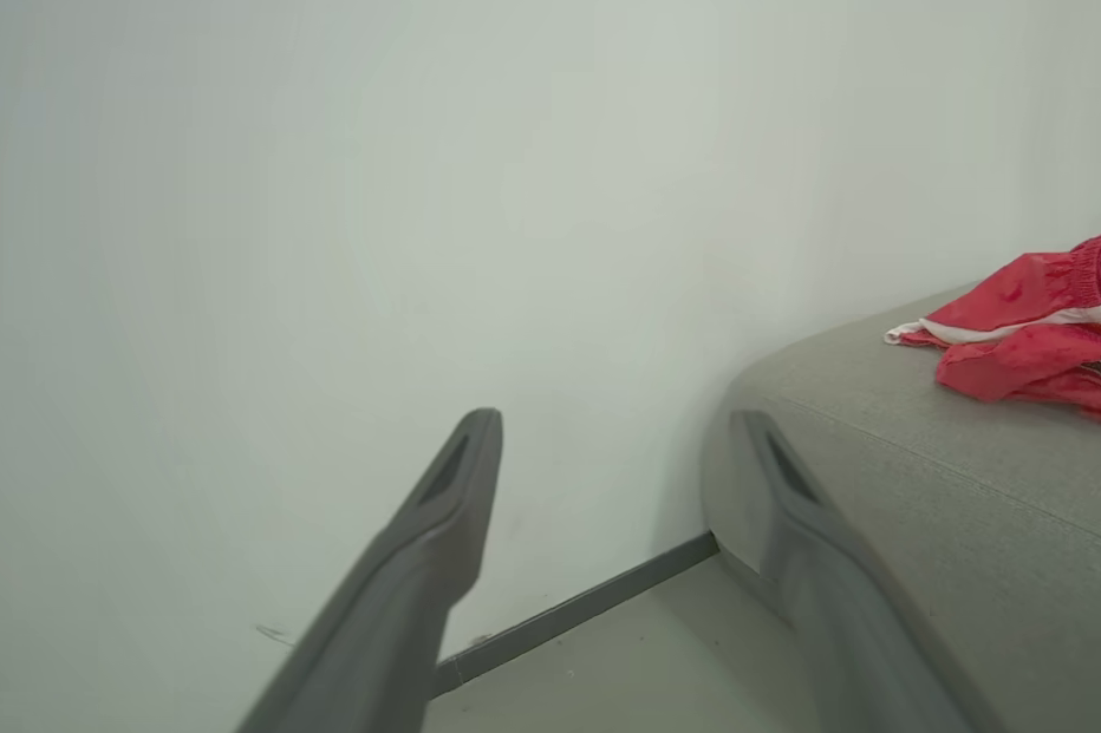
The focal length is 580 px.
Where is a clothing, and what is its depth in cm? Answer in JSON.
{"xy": [1096, 324], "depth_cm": 43.8}
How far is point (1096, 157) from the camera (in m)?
1.06
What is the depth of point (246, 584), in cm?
49.8
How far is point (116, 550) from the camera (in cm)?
43.6
